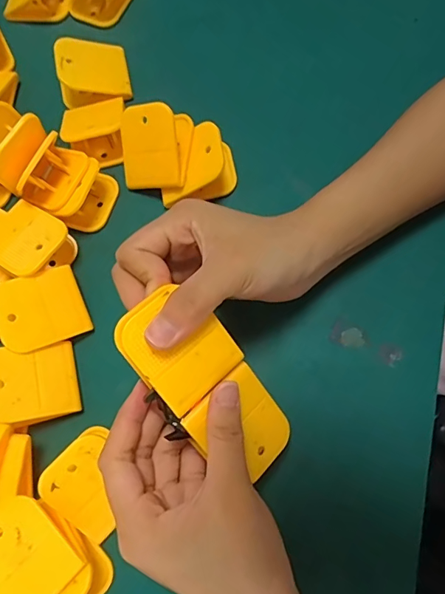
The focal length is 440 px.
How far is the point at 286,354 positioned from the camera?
0.952 ft

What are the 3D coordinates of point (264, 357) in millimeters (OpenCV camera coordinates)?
(28, 40, 290)

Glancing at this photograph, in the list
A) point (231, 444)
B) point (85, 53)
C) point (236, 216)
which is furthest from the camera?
point (85, 53)

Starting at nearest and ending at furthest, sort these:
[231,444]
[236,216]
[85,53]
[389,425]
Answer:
[231,444] → [236,216] → [389,425] → [85,53]

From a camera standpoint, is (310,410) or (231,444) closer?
(231,444)

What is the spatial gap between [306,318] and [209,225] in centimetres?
10.2

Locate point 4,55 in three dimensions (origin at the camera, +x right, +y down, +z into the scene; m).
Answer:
(-0.184, -0.203, 0.374)

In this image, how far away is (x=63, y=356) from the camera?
0.292 m

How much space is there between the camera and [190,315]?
0.683ft

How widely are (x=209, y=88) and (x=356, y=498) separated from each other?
0.538 metres

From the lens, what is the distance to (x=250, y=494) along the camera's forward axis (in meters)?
0.208

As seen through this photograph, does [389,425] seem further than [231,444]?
Yes

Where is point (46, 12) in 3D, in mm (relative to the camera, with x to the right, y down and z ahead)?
(-151, -244, 382)

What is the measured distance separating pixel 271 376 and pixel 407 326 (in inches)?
3.71

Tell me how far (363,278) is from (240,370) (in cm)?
11.6

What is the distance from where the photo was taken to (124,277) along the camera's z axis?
0.245 meters

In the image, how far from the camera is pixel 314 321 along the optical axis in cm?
29.5

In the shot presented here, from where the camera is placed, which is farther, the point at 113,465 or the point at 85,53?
the point at 85,53

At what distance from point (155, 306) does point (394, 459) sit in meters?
0.174

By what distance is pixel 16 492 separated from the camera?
0.819 feet

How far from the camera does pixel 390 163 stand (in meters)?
0.253

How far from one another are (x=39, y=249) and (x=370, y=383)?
232mm

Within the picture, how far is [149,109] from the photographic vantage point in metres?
0.302
